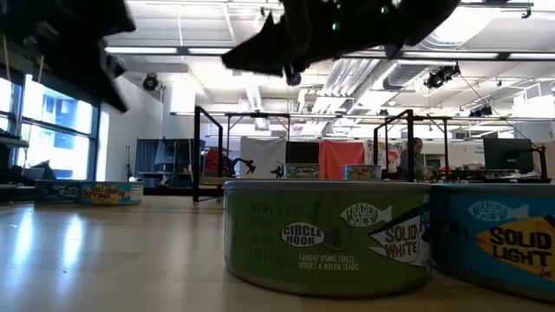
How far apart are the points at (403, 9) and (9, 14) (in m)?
0.398
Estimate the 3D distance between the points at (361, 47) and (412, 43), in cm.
8.5
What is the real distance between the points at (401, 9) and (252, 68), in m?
0.195
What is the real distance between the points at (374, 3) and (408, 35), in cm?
5.6
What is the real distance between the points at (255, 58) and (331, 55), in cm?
9.3
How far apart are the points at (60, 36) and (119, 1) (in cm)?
7.8
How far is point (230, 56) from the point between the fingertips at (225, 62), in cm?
1.8
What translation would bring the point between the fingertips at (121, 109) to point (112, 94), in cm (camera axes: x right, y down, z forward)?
-0.6, -1.7, -1.0
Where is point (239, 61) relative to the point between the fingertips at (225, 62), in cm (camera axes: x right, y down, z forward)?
2.1, 0.5, -1.8
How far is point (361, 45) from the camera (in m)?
0.340
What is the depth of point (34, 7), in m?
0.250
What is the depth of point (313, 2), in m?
0.325
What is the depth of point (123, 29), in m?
0.371
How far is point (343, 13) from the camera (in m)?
0.324
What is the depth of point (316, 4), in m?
0.322
